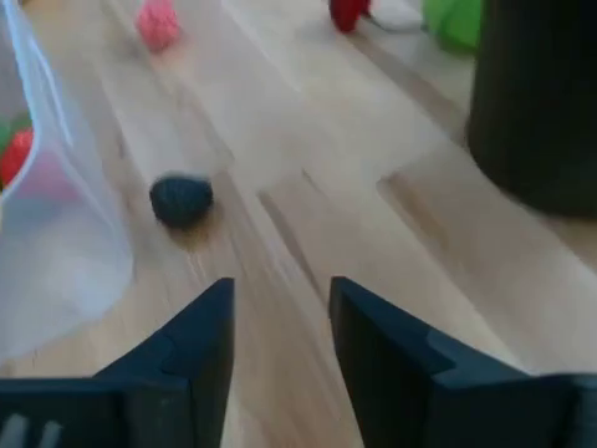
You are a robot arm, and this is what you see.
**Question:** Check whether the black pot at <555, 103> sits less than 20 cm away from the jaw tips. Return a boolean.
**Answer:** true

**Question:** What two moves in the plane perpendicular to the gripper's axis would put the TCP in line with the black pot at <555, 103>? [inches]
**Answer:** 3.4 in right, 1.9 in up

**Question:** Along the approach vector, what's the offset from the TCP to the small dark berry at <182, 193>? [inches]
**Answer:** 2.9 in

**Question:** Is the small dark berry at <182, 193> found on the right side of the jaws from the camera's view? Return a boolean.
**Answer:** false

